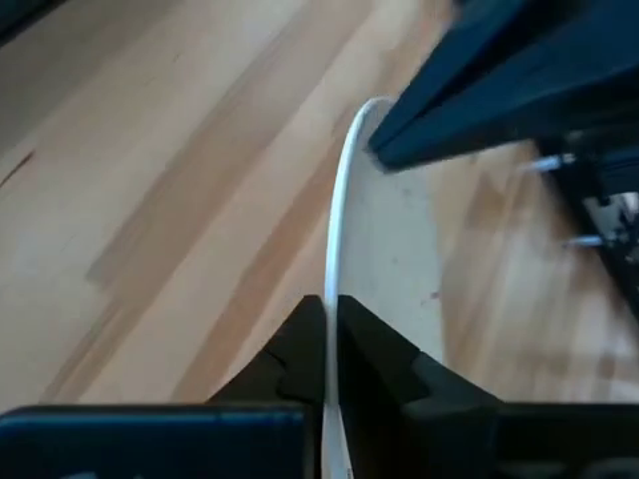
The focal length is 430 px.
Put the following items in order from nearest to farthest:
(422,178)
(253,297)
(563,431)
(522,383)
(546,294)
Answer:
(563,431), (253,297), (422,178), (522,383), (546,294)

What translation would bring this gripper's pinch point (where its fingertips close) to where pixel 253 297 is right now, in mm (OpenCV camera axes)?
(-36, 7, 93)

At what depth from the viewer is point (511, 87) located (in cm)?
9.4

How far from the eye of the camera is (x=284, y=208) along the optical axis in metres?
0.222

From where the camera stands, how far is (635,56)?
0.275 feet

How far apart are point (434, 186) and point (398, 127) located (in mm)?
213

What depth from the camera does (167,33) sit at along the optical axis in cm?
19.2

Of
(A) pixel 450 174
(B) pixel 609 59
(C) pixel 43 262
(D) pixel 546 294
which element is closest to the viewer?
(B) pixel 609 59

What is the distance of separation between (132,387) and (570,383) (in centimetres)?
39.9

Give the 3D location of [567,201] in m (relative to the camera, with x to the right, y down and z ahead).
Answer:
(0.254, -0.039, 0.453)

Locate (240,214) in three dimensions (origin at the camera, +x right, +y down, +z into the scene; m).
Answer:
(-0.038, -0.012, 0.204)

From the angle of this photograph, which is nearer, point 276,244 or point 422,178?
point 276,244

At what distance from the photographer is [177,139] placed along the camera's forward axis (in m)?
0.189

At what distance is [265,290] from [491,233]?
22.1cm

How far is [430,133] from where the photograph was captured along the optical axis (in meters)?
0.104

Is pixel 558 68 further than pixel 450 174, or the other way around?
pixel 450 174

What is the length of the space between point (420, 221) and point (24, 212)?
22.5 centimetres

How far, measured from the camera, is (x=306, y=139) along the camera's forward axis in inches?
9.40

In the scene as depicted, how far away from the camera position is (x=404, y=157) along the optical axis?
108mm

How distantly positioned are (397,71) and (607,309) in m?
0.382

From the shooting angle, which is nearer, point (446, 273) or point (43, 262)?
point (43, 262)

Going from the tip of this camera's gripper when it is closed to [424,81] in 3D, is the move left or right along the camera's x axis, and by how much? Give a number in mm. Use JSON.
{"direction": "right", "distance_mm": 21}

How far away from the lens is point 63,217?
15.4 cm

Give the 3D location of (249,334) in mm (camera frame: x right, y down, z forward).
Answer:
(-33, 44, 199)

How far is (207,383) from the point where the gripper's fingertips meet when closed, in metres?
0.099

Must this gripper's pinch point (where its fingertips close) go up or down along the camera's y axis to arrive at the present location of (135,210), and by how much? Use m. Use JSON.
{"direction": "up", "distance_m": 0.032}

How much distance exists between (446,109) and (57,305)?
143 millimetres
